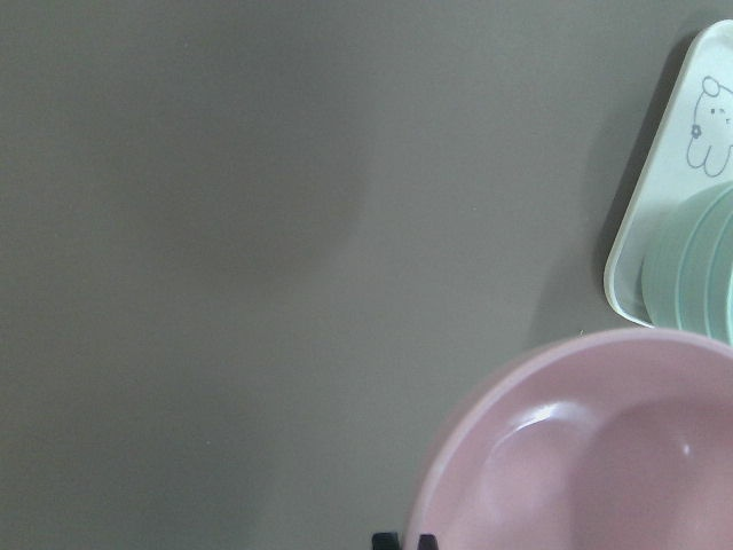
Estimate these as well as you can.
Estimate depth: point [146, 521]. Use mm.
305 millimetres
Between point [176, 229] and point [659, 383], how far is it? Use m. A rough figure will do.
0.24 metres
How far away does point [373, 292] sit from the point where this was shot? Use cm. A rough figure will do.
33 centimetres
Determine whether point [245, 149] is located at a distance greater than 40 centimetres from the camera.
no
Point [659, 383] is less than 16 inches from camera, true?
yes
